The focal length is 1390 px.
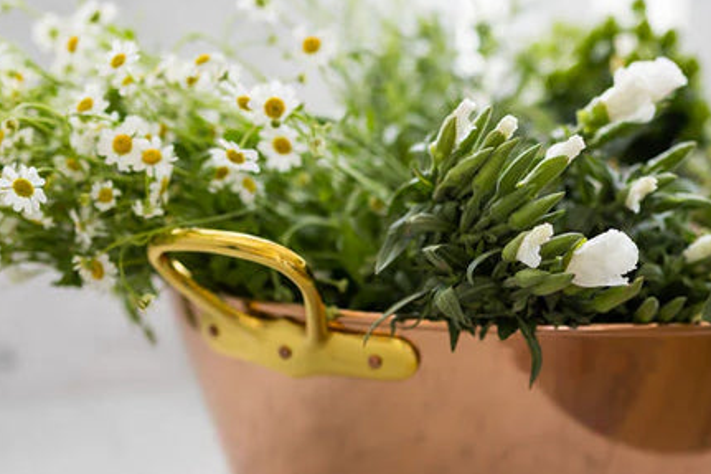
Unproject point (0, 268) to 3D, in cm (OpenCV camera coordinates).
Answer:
(-16, 1, 66)

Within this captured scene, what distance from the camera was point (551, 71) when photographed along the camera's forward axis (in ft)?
2.92

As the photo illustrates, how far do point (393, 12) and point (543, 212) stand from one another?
55cm

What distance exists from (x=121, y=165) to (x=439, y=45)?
33 centimetres

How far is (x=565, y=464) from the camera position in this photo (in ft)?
1.97

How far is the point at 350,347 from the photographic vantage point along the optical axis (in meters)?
0.60

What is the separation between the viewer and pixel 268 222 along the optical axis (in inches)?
26.7

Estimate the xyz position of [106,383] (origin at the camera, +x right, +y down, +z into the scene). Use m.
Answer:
(-0.19, 0.11, 1.08)

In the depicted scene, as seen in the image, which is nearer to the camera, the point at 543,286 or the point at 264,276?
the point at 543,286

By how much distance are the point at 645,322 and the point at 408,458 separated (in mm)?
122

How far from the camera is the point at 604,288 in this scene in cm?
57

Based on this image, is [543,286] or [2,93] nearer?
[543,286]

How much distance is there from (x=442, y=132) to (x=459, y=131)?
12 mm

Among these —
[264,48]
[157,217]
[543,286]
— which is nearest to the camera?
[543,286]

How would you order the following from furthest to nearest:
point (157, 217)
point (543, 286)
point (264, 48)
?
point (264, 48) > point (157, 217) > point (543, 286)

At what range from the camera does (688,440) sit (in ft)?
1.97

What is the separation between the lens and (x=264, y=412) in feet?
2.17

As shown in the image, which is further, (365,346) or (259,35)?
(259,35)

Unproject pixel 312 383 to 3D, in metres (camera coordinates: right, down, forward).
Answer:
(-0.02, 0.07, 0.63)

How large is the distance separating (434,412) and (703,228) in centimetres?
19

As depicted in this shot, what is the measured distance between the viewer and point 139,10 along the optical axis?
1029 mm

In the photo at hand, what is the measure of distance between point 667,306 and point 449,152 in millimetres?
117

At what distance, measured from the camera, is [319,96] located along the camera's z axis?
111 cm
